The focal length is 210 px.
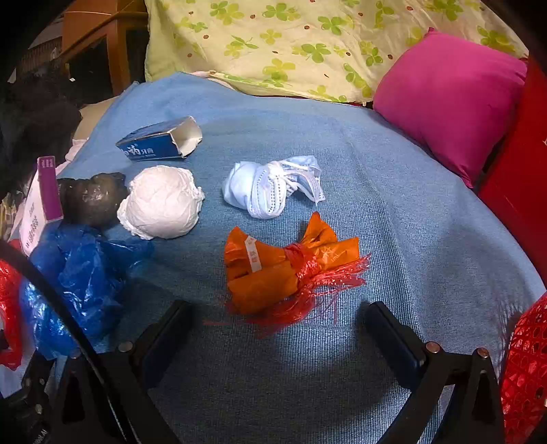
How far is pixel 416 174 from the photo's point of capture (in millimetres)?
208

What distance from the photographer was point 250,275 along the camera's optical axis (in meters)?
0.095

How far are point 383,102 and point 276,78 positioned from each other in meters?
0.328

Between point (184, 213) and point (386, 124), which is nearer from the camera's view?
point (184, 213)

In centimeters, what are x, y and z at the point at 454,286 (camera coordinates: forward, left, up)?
(11.2, -13.3, -3.4)

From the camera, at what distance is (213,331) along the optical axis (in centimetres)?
9.8

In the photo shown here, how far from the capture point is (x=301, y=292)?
0.094 meters

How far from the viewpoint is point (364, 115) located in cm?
38.4

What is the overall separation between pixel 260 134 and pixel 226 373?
0.849ft

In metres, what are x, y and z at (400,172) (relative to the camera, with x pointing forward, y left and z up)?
(0.202, -0.141, 0.078)

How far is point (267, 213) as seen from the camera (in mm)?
135

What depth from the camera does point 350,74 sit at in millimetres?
506

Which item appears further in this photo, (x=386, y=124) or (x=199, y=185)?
(x=386, y=124)

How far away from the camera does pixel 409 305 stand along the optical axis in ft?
0.339

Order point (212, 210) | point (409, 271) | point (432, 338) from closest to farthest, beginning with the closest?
point (432, 338), point (409, 271), point (212, 210)

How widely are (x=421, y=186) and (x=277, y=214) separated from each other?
17.3cm

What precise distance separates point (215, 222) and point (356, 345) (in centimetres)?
12.0

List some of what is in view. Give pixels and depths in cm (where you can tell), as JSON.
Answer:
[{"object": "face mask", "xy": [270, 188], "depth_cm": 13.4}, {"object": "blue bag", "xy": [82, 273]}, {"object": "red box", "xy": [520, 171]}, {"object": "black wad", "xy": [92, 198]}, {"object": "pink cushion", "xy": [451, 99]}, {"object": "blue carton", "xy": [157, 143], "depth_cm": 17.2}]
